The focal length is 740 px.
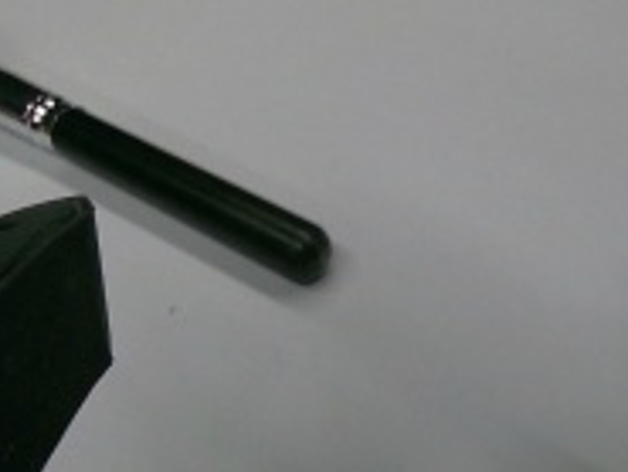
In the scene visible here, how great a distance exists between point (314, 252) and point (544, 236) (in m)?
0.048

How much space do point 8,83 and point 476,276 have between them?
0.121 meters

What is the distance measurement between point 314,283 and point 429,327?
0.025m

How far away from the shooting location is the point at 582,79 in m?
0.176

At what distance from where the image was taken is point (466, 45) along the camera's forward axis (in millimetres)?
192

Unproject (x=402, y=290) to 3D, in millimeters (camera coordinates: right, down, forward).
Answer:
(18, 10, 145)

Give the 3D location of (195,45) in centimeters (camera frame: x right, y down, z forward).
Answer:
(-3.2, -5.3, 20.7)

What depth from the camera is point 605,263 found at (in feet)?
0.465

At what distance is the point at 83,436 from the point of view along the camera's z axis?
0.136 m

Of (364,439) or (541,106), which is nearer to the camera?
(364,439)

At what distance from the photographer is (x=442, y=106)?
6.98 inches

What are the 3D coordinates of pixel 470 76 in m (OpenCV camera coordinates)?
(0.040, -0.041, 0.183)

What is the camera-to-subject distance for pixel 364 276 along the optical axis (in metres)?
0.148

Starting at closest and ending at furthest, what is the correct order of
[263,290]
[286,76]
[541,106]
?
1. [263,290]
2. [541,106]
3. [286,76]

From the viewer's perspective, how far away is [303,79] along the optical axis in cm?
19.1

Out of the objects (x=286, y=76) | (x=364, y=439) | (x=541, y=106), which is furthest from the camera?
(x=286, y=76)

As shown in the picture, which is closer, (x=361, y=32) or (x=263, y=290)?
(x=263, y=290)

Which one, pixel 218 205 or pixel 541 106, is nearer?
pixel 218 205

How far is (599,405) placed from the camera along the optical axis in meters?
0.124

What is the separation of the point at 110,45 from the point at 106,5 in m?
0.022

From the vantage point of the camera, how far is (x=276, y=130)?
0.590ft

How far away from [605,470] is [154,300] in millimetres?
90

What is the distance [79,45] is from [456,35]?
0.106 meters
